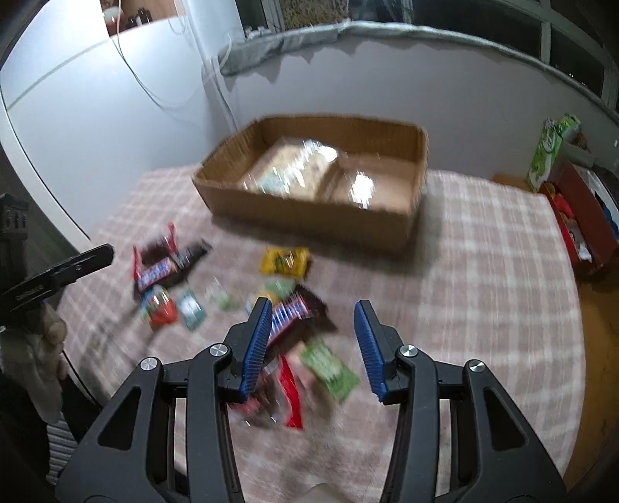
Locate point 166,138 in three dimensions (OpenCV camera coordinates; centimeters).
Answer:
(-40.8, -30.2, 53.8)

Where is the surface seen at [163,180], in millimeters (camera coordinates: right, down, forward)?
(-306, -134, 416)

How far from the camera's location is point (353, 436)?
0.129 m

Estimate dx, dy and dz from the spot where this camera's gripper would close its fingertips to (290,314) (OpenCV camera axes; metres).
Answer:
(-0.016, 0.018, 0.049)

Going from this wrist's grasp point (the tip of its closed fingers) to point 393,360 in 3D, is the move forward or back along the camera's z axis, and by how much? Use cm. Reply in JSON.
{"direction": "back", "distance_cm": 5.6}

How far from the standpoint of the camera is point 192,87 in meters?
0.570

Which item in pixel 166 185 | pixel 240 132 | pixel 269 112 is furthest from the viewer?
pixel 269 112

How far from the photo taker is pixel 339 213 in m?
0.196

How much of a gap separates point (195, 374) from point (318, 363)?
0.121m

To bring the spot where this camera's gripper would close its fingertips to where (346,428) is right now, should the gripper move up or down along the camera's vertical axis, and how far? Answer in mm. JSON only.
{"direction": "down", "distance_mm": 97}

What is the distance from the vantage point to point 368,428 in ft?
0.430

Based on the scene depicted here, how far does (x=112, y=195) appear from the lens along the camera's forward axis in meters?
0.406

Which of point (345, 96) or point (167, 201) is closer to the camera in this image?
point (167, 201)

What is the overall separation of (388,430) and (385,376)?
0.111 metres

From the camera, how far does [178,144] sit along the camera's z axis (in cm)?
59.1

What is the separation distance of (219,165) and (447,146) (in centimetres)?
66.8

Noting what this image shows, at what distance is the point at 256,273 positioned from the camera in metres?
0.238

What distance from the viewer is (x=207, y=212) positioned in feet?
1.040

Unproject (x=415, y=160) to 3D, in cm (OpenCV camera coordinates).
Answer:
(14.3, -11.4, 28.8)

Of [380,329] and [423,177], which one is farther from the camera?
[423,177]

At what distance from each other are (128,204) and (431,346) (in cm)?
57.0

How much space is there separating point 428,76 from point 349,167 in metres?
0.471

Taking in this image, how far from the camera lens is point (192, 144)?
2.116ft

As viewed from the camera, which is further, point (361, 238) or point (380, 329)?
point (361, 238)

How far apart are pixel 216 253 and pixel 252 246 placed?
4.7cm

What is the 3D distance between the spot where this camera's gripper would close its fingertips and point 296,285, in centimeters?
7.5

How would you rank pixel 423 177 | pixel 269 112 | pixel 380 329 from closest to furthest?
pixel 380 329 < pixel 423 177 < pixel 269 112
